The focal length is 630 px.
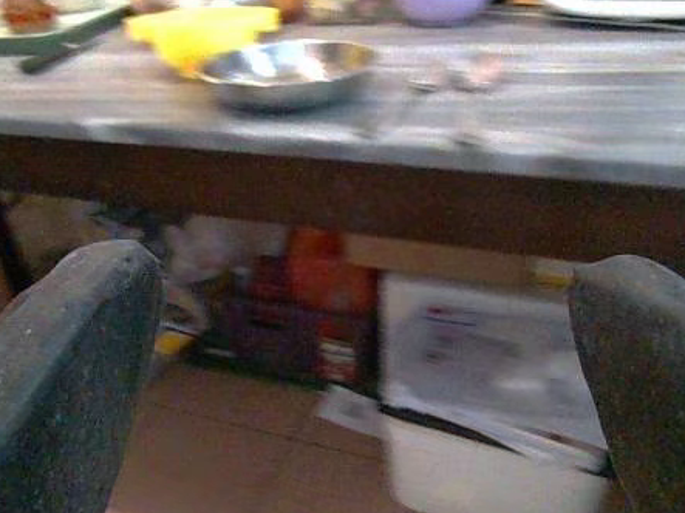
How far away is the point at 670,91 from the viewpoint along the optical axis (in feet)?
1.636

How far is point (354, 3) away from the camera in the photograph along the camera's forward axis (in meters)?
0.796

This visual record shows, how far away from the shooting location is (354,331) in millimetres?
1161

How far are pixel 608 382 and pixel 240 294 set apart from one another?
115.6cm

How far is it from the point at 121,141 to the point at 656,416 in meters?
0.494

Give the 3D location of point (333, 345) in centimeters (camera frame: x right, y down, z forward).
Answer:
(-1.8, 16.8, 119.1)

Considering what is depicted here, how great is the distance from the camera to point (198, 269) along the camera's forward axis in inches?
46.73

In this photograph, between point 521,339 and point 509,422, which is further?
point 521,339

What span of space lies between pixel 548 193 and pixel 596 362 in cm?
35.2

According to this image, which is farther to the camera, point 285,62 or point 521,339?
point 521,339

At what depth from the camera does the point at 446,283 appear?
98.9 cm

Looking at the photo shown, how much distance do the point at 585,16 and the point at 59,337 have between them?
29.84 inches

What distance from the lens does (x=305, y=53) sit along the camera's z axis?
58.1cm

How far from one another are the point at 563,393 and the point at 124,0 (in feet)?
2.869

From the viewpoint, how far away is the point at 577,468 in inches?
31.43

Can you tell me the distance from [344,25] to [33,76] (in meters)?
0.382

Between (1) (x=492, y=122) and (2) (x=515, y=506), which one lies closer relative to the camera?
(1) (x=492, y=122)

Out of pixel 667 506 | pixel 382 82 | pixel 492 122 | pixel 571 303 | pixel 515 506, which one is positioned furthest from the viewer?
pixel 515 506

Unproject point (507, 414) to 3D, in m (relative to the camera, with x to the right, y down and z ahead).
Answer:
(0.214, 0.205, 0.819)

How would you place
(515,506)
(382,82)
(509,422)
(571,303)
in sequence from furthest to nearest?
(515,506) > (509,422) > (382,82) > (571,303)

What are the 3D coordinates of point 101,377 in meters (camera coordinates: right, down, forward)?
(-0.029, 0.015, 0.074)

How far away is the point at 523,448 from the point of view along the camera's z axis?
0.815 metres

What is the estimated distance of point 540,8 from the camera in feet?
2.716
